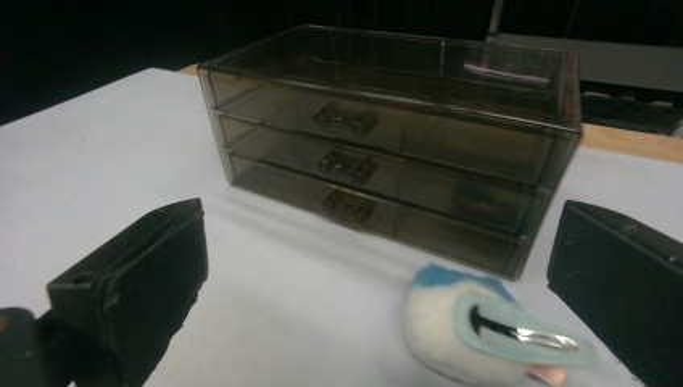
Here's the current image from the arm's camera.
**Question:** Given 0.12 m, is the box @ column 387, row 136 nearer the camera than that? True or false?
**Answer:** False

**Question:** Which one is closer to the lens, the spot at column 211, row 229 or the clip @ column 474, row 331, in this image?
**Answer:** The clip @ column 474, row 331

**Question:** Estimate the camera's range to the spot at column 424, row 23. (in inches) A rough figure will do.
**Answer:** 64 in

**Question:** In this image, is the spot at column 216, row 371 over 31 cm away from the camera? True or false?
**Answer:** False

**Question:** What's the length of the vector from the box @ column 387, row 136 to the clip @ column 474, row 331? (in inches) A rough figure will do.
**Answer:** 4 in

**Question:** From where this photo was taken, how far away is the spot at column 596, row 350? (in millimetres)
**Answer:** 181 mm

